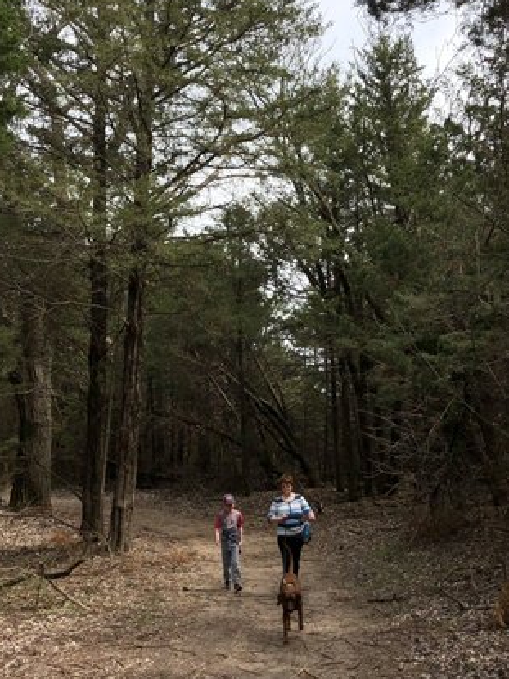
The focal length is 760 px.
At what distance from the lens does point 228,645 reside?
8474 millimetres

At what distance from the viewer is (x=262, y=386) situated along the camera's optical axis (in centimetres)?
3112

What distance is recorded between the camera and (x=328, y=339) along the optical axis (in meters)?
21.3

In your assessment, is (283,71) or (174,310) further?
(174,310)

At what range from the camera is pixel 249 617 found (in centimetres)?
974

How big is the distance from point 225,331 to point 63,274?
1139cm

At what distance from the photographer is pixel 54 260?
12.0 meters

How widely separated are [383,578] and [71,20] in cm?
973

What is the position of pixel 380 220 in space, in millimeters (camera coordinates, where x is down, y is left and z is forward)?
(-2929, -3081, 18566)

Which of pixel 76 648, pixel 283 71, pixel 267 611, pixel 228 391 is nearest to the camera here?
pixel 76 648

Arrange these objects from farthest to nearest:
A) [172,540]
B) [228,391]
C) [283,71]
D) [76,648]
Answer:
[228,391] → [172,540] → [283,71] → [76,648]

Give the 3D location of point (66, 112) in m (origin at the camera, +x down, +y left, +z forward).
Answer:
(-3.80, 3.15, 12.43)

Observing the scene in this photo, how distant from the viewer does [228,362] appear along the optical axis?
29360 mm

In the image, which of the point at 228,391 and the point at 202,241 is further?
the point at 228,391

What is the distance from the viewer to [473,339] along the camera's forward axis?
1051cm

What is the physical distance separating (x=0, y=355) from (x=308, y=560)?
270 inches

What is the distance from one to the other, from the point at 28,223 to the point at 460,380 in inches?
287

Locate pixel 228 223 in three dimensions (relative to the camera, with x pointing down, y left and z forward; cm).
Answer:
(-206, 46, 1340)

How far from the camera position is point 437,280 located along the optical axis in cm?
1187

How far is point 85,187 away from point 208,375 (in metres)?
19.6

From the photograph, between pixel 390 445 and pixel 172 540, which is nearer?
pixel 390 445

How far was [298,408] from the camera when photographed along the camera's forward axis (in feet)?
119

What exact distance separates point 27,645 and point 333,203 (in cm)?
1664
